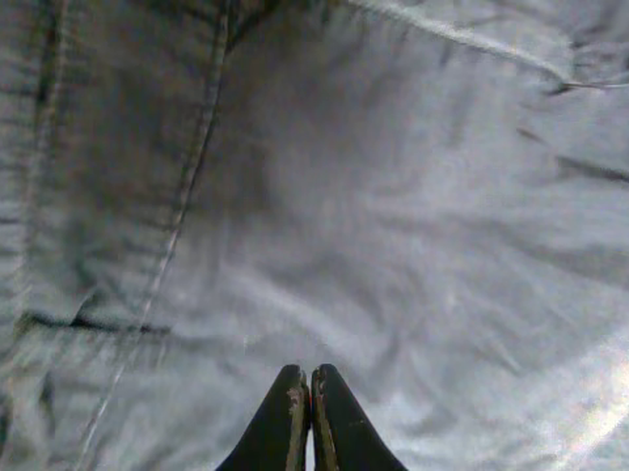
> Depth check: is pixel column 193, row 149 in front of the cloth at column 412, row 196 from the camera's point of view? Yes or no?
Yes
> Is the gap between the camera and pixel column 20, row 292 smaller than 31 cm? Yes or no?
Yes
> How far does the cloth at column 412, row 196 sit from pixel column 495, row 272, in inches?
2.4
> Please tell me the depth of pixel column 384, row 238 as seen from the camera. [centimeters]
17.3
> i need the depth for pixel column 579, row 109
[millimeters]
193
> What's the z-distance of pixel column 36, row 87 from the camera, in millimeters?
121
